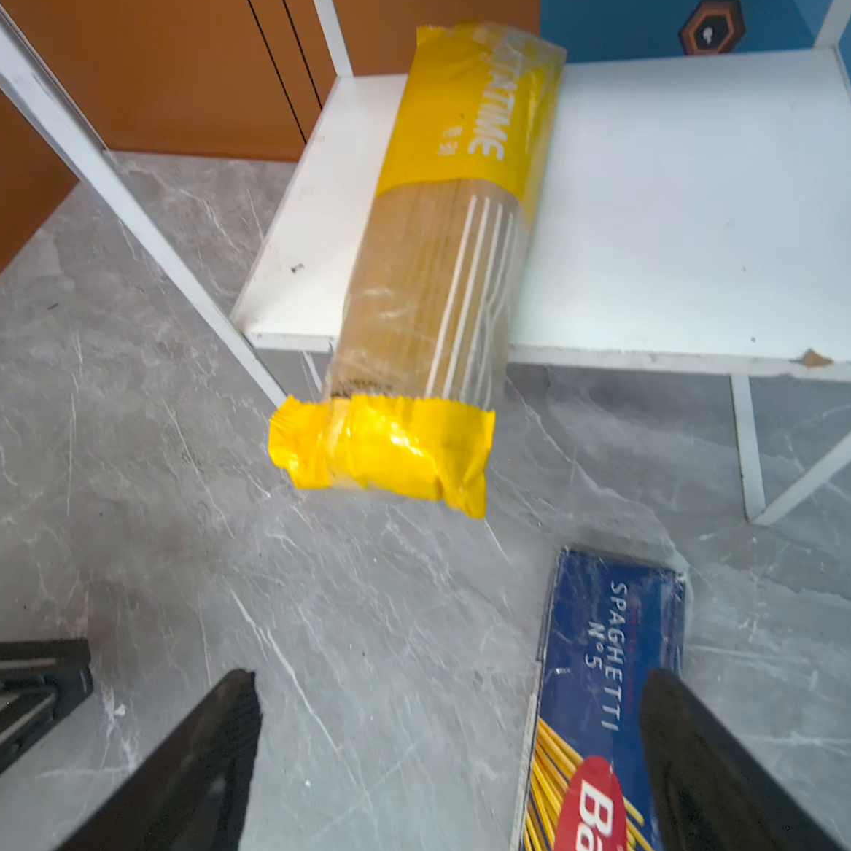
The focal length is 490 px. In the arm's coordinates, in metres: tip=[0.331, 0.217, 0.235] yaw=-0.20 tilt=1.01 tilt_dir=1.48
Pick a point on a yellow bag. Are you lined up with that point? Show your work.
Yellow bag: pixel (397, 432)
Where the gripper would land if lowered straight down: (514, 713)
Error right in the image ~ -0.020 m
Error up in the image ~ 0.066 m
Image right, in the arm's axes = (cos(yaw), sin(yaw)) = (cos(-0.20), sin(-0.20)) = (0.980, -0.199)
Image up, in the arm's axes = (-sin(yaw), cos(yaw)) = (0.199, 0.980)
Move = error right * image right + error up * image up = -0.020 * (0.980, -0.199) + 0.066 * (0.199, 0.980) = (-0.006, 0.069) m
New position = tip + move = (0.331, 0.217) + (-0.006, 0.069) = (0.325, 0.286) m
Length of the move = sqrt((-0.006)**2 + 0.069**2) = 0.069 m
Lined up (within 0.02 m)? 0.069 >= 0.02, so no
